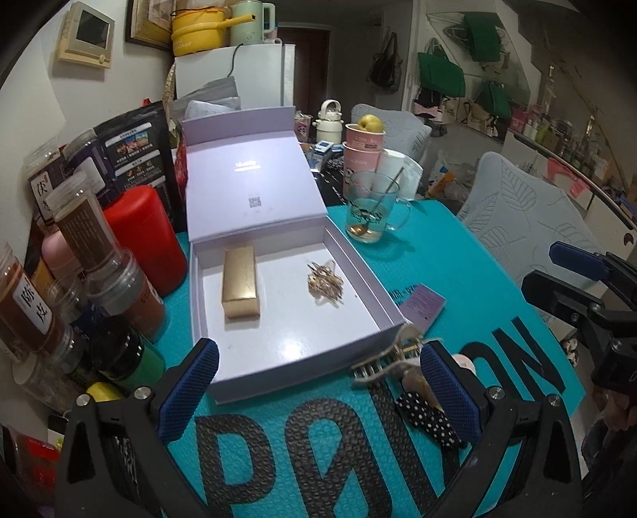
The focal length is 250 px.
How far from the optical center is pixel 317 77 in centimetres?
292.5

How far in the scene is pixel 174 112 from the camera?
0.47m

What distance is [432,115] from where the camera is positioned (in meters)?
1.51

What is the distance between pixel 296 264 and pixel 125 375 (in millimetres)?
289

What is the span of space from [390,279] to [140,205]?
0.37 metres

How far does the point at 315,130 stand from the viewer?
0.85 m

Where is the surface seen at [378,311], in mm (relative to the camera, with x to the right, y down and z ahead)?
(77, 53, 300)

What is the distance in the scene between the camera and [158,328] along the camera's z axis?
0.872 ft

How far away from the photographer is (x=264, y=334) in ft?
0.95

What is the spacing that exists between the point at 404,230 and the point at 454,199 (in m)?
1.72

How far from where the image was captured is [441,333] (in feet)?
0.99

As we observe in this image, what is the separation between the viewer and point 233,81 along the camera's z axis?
0.46 m

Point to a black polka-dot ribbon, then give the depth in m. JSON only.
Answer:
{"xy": [428, 418], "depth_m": 0.201}

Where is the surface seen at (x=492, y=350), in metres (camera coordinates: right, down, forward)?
(0.258, 0.119, 0.278)

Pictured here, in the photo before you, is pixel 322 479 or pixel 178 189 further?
pixel 178 189

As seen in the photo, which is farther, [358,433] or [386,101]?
[386,101]

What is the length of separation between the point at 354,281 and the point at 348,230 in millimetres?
128

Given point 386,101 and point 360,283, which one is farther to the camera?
point 386,101
